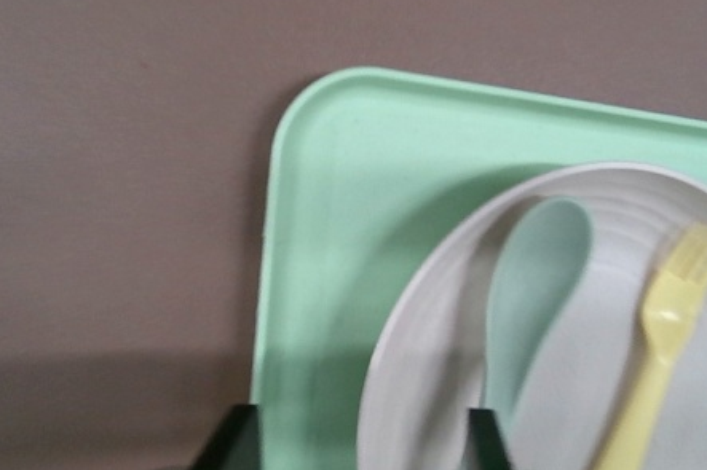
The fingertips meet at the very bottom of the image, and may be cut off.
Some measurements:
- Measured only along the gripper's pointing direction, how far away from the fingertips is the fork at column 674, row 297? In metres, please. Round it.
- approx. 0.09 metres
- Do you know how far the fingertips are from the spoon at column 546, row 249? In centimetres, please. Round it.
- approx. 10 centimetres
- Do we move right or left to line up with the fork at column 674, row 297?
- right
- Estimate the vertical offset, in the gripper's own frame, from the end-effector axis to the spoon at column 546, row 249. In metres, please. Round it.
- up by 0.05 metres
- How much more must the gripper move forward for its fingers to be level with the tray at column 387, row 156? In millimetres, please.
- approx. 73 millimetres
